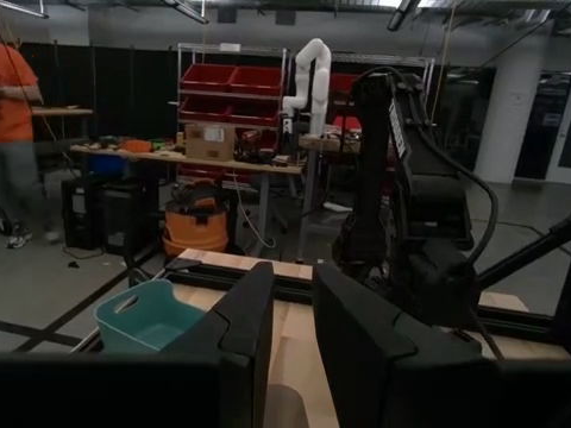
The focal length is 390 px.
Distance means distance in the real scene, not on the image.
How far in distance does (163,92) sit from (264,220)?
2212mm

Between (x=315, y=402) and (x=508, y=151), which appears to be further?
(x=508, y=151)

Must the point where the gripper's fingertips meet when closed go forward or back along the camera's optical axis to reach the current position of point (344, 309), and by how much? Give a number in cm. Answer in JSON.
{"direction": "back", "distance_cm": 3.1}

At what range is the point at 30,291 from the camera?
7.270 ft

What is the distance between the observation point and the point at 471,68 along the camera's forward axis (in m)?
4.788

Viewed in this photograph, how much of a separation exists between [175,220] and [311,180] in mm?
1009

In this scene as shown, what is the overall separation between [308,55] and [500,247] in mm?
2394

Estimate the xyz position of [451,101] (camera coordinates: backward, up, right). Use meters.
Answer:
(-4.885, 1.391, 2.046)

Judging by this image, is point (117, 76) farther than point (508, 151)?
No

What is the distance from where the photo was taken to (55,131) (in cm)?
350.4

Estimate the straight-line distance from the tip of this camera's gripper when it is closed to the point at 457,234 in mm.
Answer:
372

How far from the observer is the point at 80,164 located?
3.173 meters

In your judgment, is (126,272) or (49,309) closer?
(49,309)

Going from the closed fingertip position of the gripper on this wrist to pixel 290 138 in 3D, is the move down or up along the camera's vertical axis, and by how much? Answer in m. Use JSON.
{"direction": "up", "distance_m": 0.542}

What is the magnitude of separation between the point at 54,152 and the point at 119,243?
50.97 inches

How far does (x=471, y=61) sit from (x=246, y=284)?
18.116 feet

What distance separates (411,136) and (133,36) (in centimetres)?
520.6

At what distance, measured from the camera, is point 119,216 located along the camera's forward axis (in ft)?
9.293

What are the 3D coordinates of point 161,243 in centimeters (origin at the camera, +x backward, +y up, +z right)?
(-306.4, -23.6, -100.9)

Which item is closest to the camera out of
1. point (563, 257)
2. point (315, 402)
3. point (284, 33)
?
point (315, 402)

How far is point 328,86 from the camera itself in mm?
2430

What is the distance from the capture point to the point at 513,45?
4720 millimetres

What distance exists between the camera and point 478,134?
4.998 metres

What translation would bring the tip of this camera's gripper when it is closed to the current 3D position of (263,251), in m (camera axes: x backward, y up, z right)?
(-3.003, -0.283, -0.186)

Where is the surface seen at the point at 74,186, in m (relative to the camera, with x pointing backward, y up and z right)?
(-2.857, 0.215, -1.623)

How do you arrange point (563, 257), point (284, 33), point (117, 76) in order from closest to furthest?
point (563, 257), point (117, 76), point (284, 33)

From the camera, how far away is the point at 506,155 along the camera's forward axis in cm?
501.3
